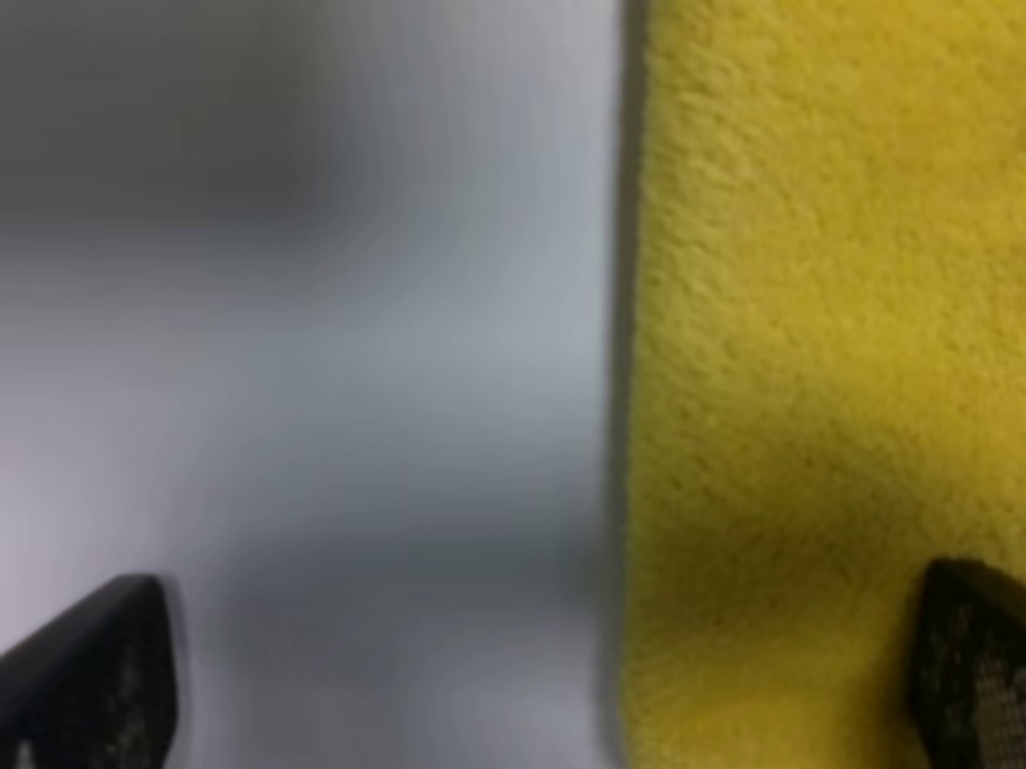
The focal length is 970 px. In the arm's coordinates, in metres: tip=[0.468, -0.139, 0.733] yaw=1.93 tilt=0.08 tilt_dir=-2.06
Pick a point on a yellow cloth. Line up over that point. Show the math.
Yellow cloth: at (828, 401)
Where the gripper would land: (536, 628)
Gap right in the image ≈ 0.032 m
Gap up in the image ≈ 0.031 m
Image right, in the arm's axes = (cos(yaw), sin(yaw)) = (cos(1.93), sin(1.93)) = (-0.352, 0.936)
Image up, in the arm's axes = (-sin(yaw), cos(yaw)) = (-0.936, -0.352)
Move = gap right × image right + gap up × image up = 0.032 × (-0.352, 0.936) + 0.031 × (-0.936, -0.352) = (-0.040, 0.019) m
Target = tip + move = (0.468, -0.139) + (-0.040, 0.019) = (0.428, -0.120) m
Length of the move = √((-0.040)² + 0.019²) = 0.044 m
Lined up already (within 0.02 m)? 0.044 ≥ 0.02, so no
